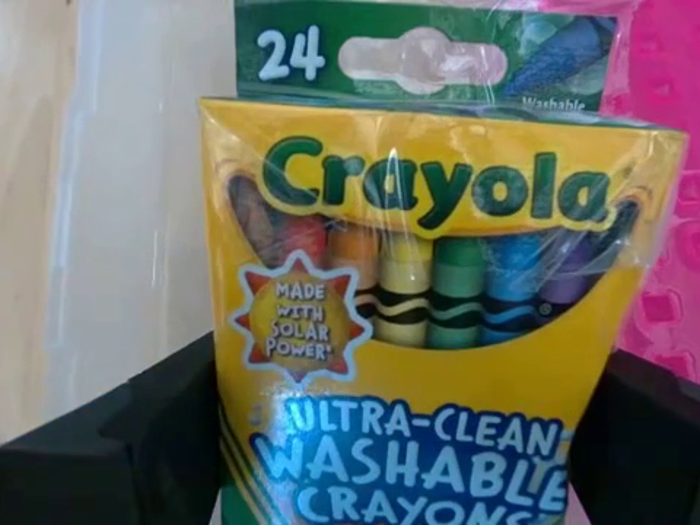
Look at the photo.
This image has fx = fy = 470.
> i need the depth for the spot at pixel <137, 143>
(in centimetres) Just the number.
17.3
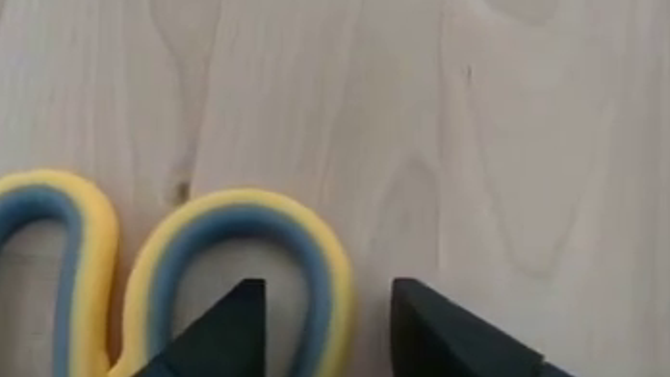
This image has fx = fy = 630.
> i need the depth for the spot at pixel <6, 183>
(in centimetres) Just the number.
10.5
